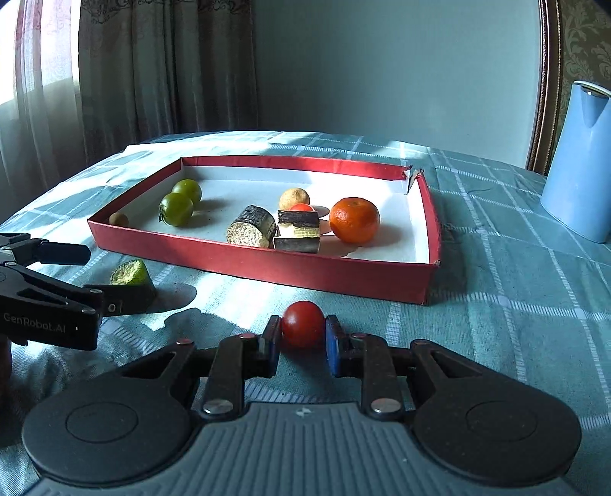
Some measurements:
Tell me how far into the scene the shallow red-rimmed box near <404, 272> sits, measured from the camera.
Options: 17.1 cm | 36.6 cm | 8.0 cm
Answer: 17.1 cm
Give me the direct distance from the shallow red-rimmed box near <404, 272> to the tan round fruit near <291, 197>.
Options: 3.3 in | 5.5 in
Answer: 5.5 in
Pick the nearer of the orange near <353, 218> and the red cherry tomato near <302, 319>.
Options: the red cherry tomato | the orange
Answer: the red cherry tomato
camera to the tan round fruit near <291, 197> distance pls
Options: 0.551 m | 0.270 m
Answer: 0.270 m
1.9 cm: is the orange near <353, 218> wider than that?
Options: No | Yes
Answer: Yes
